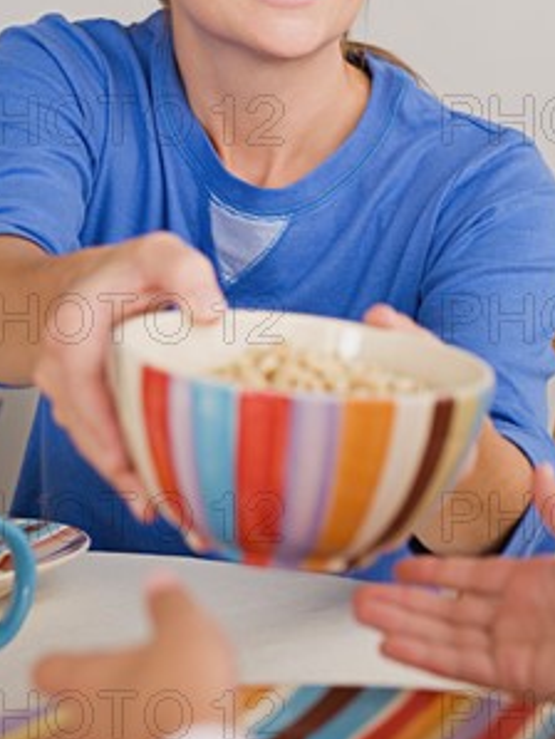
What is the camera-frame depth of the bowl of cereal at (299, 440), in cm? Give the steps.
Opposite edges: (108, 368), (485, 419)
Real size across the line of sight ~ 17.5 cm
Size in pixels = sqrt((485 - 108)**2 + (419 - 368)**2) = 380 px
Focal length ~ 1770 px
Distance = focal length * real size / size in pixels = 1770 * 17.5 / 380 = 81.5 cm
